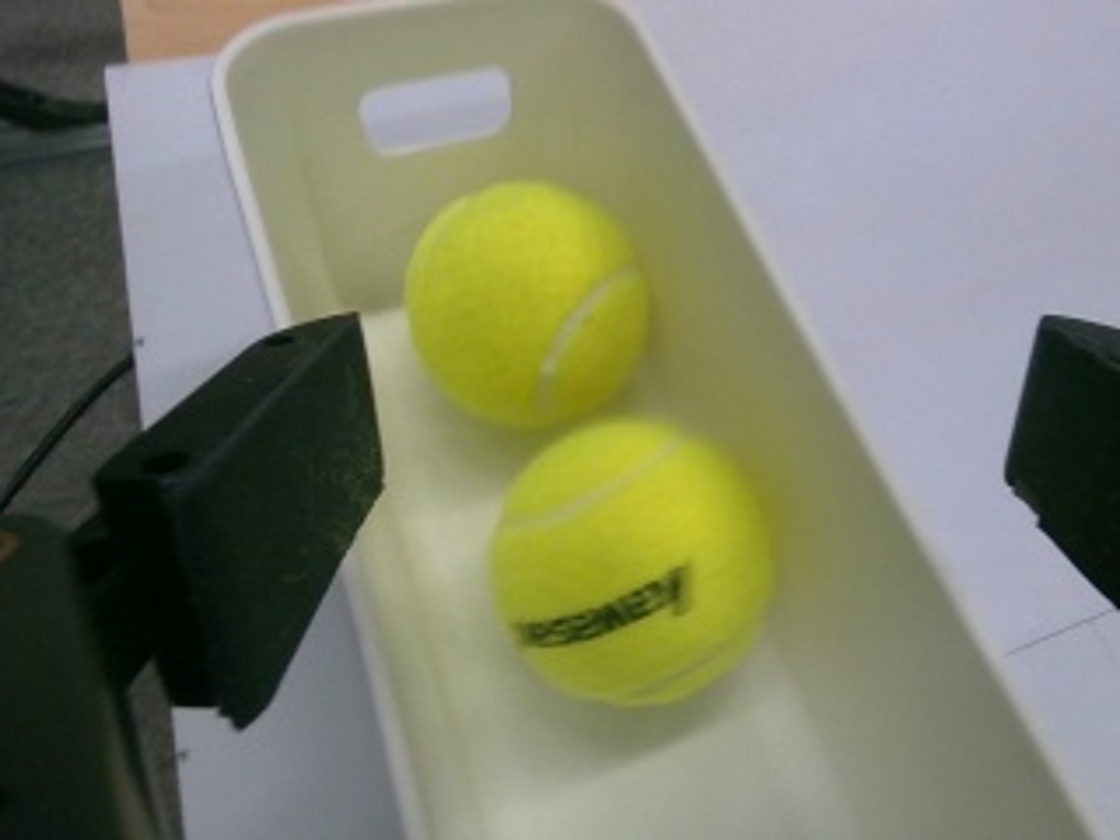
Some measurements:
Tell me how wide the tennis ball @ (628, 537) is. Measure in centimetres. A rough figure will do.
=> Roughly 6 centimetres.
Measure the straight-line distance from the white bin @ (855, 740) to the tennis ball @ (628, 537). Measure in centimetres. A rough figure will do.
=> Roughly 7 centimetres.
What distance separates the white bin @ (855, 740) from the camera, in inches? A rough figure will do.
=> Roughly 7 inches.
